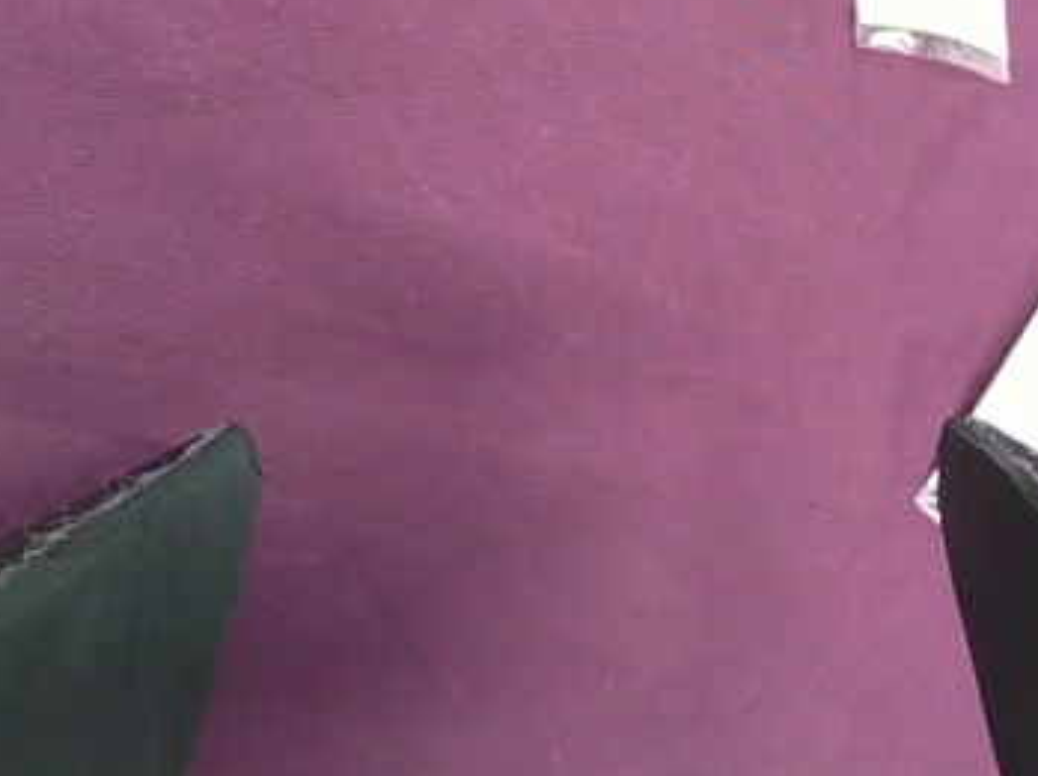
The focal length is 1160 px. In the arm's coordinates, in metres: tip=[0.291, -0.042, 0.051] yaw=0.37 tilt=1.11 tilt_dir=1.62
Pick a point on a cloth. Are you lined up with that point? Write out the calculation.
Cloth: pixel (289, 16)
Going straight down, the gripper lands at: (466, 439)
Offset right in the picture: about -0.031 m
Offset up in the picture: about 0.063 m
Picture right, in the arm's axes = (cos(yaw), sin(yaw)) = (cos(0.37), sin(0.37)) = (0.932, 0.362)
Picture up, in the arm's axes = (-sin(yaw), cos(yaw)) = (-0.362, 0.932)
Move = offset right * picture right + offset up * picture up = -0.031 * (0.932, 0.362) + 0.063 * (-0.362, 0.932) = (-0.052, 0.047) m
Target = tip + move = (0.291, -0.042) + (-0.052, 0.047) = (0.239, 0.005) m
Distance to move = sqrt((-0.052)^2 + 0.047^2) = 0.070 m
Lined up (within 0.02 m)? 0.070 >= 0.02, so no
